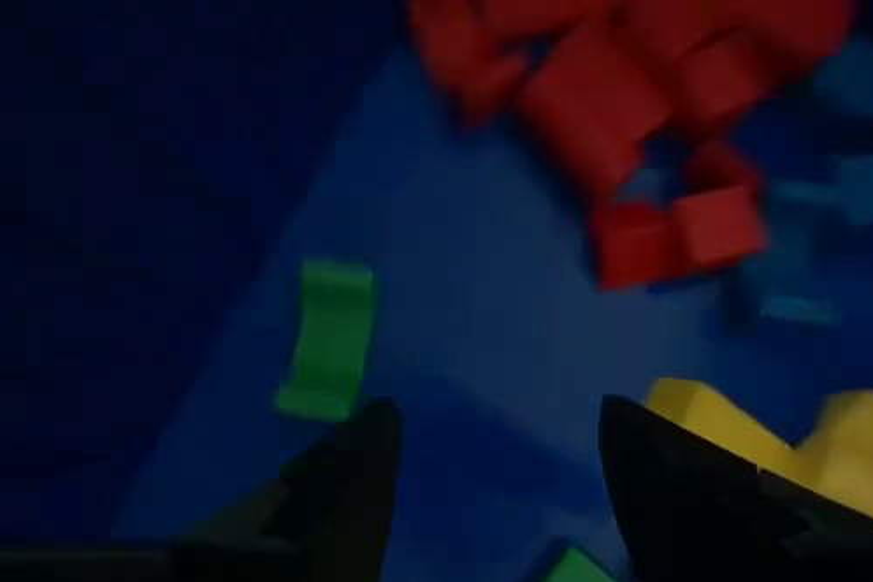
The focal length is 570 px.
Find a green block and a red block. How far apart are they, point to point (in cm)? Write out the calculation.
Green block: at (317, 396), depth: about 24.2 cm
Red block: at (715, 217), depth: about 24.5 cm
Offset across the image: about 18.8 cm
Depth offset = 24.5 - 24.2 = 0.3 cm
Distance = sqrt(offset across the image^2 + depth offset^2) = sqrt(18.8^2 + 0.3^2) = 18.8 cm
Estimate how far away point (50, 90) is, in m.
0.121
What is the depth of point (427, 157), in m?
0.279
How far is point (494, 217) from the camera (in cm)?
27.3
